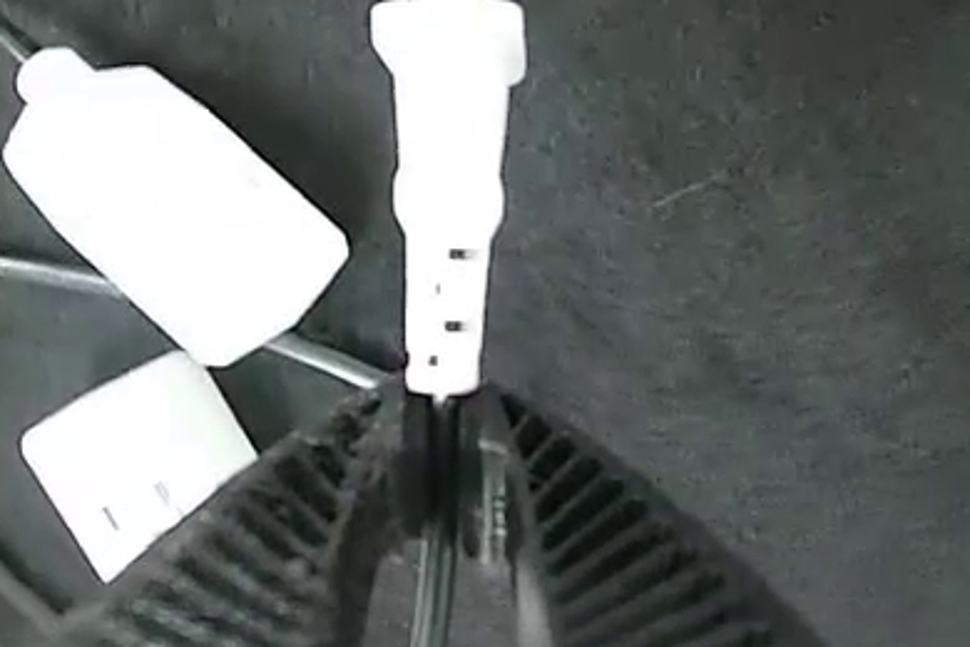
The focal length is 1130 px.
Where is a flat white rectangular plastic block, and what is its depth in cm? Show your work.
Pixel: (143, 464)
Endpoints: (58, 511), (224, 405)
Apparent size = sqrt((224 - 58)^2 + (511 - 405)^2) = 197 px
Physical size ≈ 3.6 cm
Distance from the camera = focal length * physical size / apparent size = 1130 * 3.6 / 197 = 20.6 cm
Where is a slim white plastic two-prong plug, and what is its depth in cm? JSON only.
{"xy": [448, 170], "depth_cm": 11.4}
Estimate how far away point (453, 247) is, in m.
0.118
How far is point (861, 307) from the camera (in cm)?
17.1
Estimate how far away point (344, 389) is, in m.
0.198
